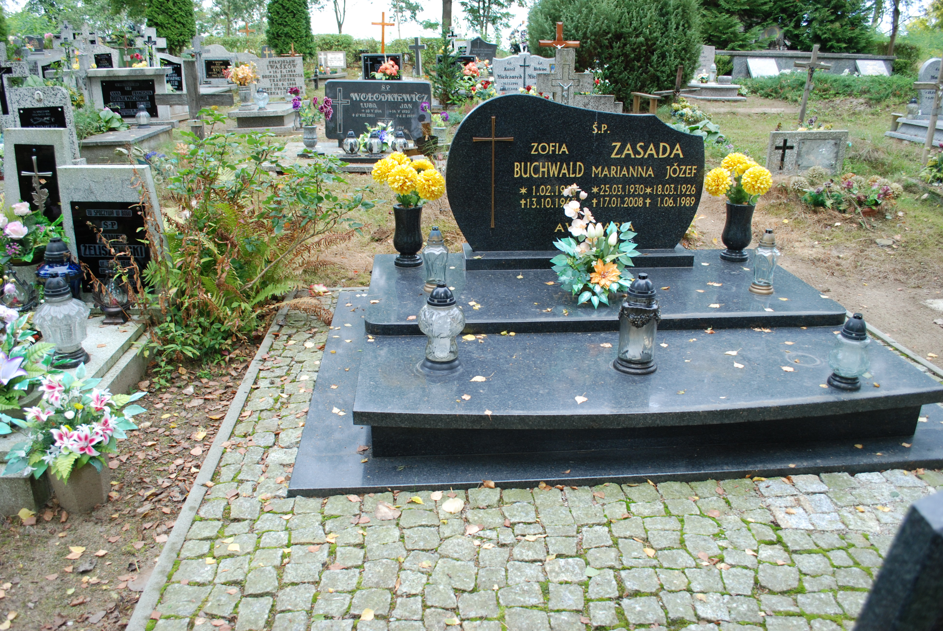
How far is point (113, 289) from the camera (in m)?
2.926
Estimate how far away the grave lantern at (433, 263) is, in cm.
332.1
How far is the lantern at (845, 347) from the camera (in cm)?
284.2
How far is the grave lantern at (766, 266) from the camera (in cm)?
334.5
